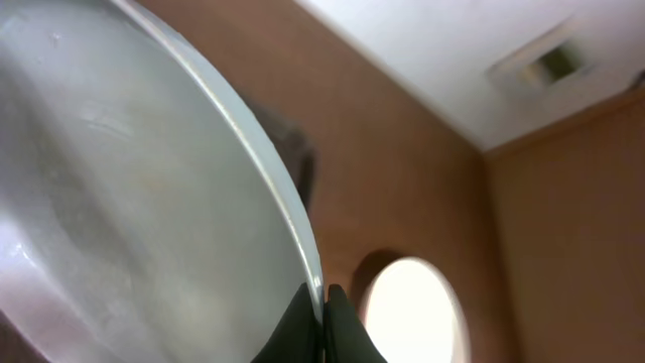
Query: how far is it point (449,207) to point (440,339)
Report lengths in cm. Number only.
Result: 24.4
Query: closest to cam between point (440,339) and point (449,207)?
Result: point (440,339)
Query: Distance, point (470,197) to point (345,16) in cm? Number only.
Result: 43.5
